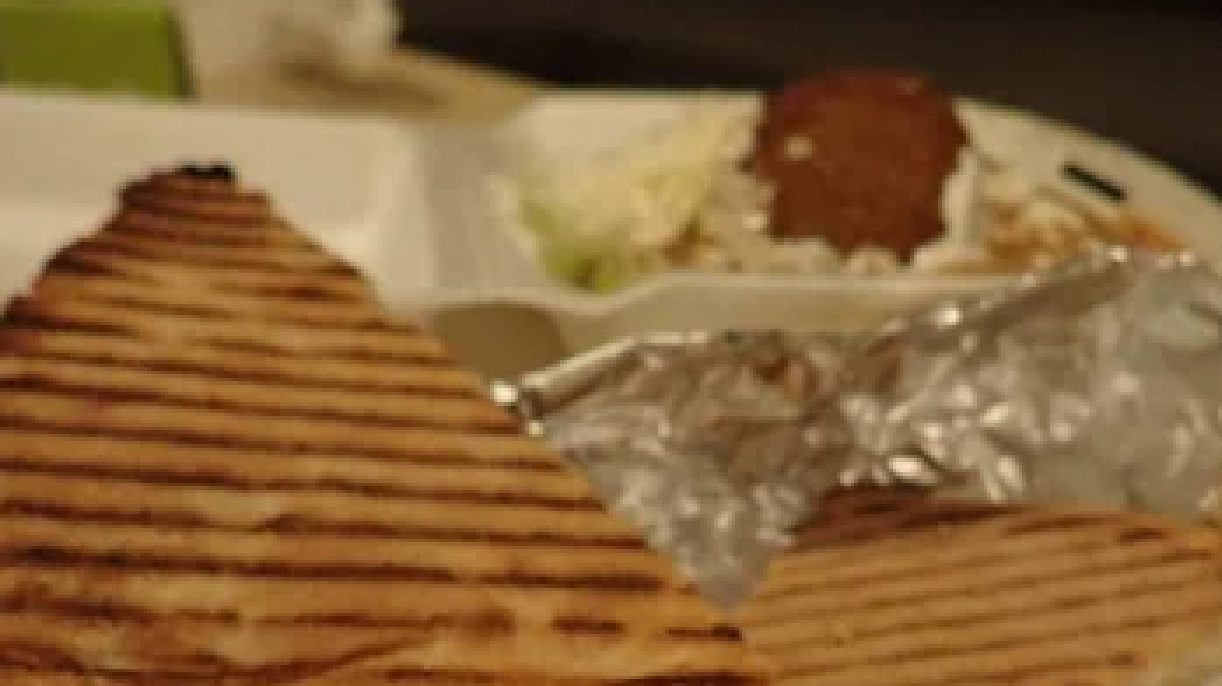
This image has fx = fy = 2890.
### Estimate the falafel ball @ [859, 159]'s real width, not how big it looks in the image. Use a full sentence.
In reality, the falafel ball @ [859, 159] is 4.3 centimeters wide.

